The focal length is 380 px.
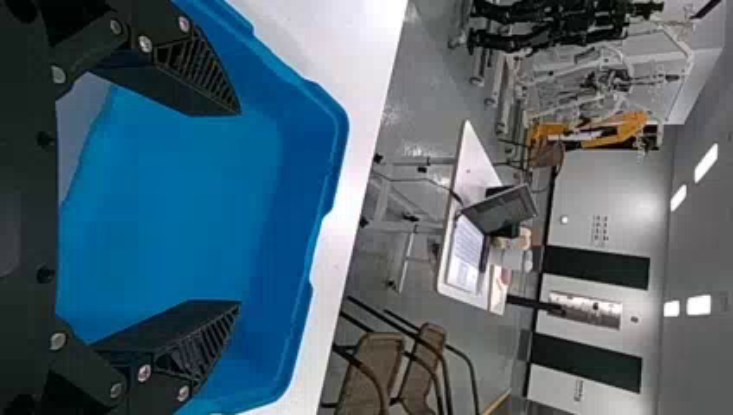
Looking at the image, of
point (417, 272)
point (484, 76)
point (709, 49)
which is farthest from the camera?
point (709, 49)

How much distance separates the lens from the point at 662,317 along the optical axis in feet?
25.25

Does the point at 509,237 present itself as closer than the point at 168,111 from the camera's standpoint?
No

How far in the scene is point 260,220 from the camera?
430mm

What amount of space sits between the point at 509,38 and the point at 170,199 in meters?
3.39

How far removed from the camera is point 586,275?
8396 millimetres

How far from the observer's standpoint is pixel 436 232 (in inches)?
51.73

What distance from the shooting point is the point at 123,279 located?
0.31 meters

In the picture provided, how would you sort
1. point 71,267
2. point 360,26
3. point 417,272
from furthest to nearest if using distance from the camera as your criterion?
point 417,272, point 360,26, point 71,267

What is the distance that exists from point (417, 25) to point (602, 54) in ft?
10.91

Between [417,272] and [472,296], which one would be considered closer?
[472,296]

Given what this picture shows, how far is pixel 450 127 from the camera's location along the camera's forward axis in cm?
318.8

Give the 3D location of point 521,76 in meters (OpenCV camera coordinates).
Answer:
(1.905, -1.651, 4.784)

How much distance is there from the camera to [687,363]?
241.35 inches

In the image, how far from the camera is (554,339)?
8.58 meters

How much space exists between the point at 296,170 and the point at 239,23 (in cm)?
17.3

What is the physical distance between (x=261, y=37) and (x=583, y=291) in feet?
31.47

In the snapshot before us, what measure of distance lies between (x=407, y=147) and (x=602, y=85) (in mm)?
2422

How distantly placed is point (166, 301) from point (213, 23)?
0.25 m

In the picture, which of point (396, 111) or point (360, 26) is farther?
point (396, 111)

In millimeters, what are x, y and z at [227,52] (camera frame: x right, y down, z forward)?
(-126, -133, 324)

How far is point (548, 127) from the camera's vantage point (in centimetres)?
612.2

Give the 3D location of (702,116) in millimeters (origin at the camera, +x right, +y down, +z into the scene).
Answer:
(5860, -1582, 6606)
